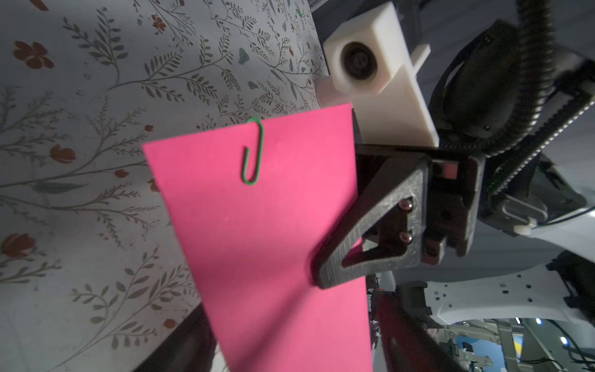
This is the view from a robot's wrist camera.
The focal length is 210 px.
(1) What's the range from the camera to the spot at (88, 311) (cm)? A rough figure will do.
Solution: The spot at (88, 311) has a depth from the camera of 13 centimeters.
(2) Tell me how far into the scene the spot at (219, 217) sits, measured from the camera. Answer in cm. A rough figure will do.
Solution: The range from the camera to the spot at (219, 217) is 7 centimeters.
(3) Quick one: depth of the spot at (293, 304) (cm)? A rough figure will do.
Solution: In this image, the depth of the spot at (293, 304) is roughly 9 centimeters.
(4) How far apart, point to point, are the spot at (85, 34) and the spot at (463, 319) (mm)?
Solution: From the spot at (85, 34) to the spot at (463, 319) it is 621 millimeters.
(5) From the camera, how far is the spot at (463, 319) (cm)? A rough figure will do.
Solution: From the lens, the spot at (463, 319) is about 39 centimeters away.
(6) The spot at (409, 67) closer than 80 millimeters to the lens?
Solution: No.
